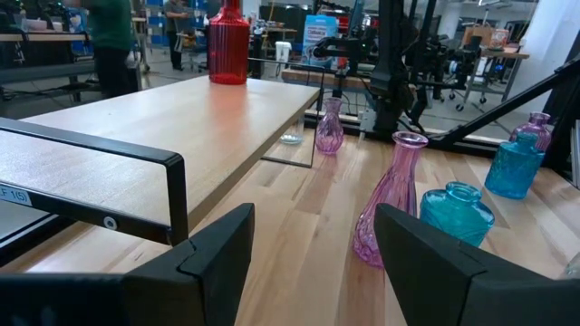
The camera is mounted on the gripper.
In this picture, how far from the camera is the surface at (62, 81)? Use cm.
343.3 cm
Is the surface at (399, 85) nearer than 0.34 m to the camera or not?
No
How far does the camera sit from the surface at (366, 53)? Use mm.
1791 mm
